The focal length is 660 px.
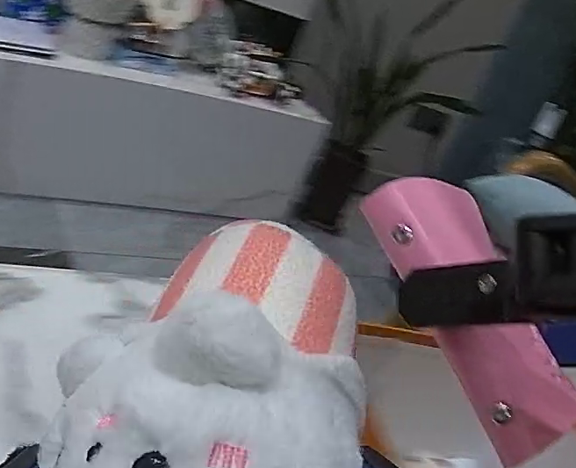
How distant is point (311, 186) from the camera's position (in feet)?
5.833

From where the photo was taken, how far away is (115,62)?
4.385ft

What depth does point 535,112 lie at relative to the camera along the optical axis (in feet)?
7.351

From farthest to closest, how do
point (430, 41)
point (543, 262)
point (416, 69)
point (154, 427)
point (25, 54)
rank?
point (430, 41) → point (416, 69) → point (25, 54) → point (543, 262) → point (154, 427)

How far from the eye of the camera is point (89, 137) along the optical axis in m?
1.312

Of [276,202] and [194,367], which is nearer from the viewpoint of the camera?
[194,367]

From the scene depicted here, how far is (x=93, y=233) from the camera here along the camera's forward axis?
130.8cm

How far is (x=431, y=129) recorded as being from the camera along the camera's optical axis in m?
2.166

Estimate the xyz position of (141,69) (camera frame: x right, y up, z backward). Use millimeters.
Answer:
(-307, 359, -1363)

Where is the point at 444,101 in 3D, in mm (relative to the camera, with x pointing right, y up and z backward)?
(369, 312, -1484)

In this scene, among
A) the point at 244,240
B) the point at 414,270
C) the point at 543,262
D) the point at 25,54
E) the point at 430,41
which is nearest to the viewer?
the point at 543,262

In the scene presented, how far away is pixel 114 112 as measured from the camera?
1.311 meters

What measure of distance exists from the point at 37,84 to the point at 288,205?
0.723 meters

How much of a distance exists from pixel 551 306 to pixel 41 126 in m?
1.258

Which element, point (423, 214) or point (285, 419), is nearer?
point (285, 419)

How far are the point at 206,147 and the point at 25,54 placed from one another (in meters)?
0.463

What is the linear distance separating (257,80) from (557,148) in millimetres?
1287

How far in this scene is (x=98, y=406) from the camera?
116 millimetres

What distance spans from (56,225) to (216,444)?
125.5cm

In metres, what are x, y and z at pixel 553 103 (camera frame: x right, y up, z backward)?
(0.956, 0.480, -2.186)

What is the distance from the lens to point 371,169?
2.149 meters

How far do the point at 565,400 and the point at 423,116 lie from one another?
200.8cm
